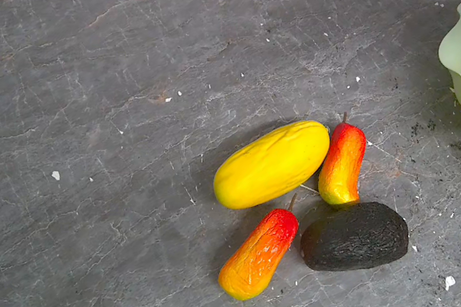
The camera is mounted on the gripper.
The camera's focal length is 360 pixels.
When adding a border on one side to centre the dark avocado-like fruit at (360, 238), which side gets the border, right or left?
Right
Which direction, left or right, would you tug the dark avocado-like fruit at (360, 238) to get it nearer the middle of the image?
Left
